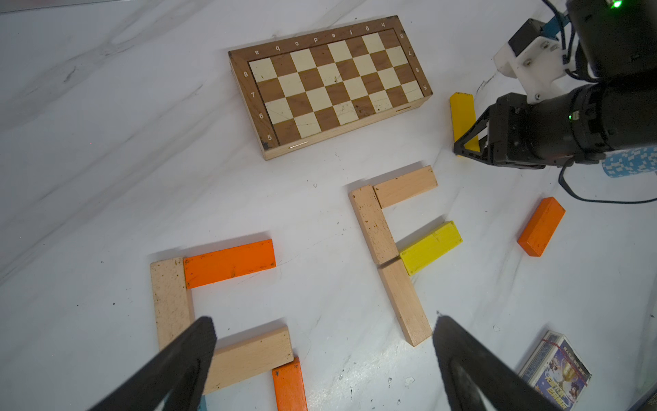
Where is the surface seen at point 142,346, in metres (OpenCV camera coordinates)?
(-0.179, 0.134, 0.225)

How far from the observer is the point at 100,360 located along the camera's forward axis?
8.55 inches

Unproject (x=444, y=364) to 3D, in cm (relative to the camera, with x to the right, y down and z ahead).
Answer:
(4.6, 6.0, 8.9)

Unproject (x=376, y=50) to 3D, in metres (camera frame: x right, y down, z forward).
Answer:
(0.068, -0.187, 0.308)

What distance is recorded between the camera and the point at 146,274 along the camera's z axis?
0.776ft

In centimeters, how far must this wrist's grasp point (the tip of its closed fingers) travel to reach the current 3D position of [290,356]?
17.7

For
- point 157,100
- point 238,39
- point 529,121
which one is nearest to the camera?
point 529,121

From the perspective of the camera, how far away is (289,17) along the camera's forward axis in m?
0.327

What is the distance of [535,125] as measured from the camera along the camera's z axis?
225 millimetres

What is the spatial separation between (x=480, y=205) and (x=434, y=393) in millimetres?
236

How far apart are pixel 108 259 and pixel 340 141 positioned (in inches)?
11.11

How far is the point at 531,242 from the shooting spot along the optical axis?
1.054 ft

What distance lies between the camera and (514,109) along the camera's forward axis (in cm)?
23.3

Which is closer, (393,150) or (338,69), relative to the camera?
(338,69)

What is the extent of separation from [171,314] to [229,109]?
21.9cm

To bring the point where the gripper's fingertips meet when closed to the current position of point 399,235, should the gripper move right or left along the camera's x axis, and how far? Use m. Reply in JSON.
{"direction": "right", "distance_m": 0.096}

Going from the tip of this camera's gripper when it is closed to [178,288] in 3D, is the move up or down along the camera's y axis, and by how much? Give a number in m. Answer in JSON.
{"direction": "down", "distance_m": 0.031}

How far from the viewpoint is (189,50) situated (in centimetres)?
28.9

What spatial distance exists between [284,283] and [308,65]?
24.6 centimetres

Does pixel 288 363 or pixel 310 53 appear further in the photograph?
pixel 310 53

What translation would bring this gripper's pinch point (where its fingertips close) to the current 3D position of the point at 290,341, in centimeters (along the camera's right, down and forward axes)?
(-3.7, 9.1, 15.0)

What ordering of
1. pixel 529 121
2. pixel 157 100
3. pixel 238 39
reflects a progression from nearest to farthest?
pixel 529 121 < pixel 157 100 < pixel 238 39

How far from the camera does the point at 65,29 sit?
26.4 cm

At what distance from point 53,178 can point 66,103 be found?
80 millimetres

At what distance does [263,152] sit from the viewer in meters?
0.259

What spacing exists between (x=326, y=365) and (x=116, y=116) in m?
0.351

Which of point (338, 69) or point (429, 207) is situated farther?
point (429, 207)
